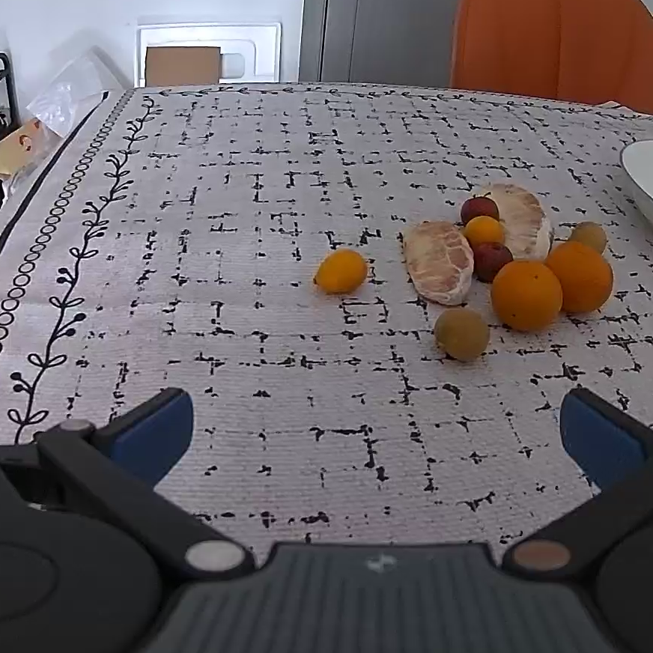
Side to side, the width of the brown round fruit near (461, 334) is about 2.8 cm.
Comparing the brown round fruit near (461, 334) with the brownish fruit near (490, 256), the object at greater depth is the brownish fruit.
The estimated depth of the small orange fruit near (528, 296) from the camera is 28.6 cm.
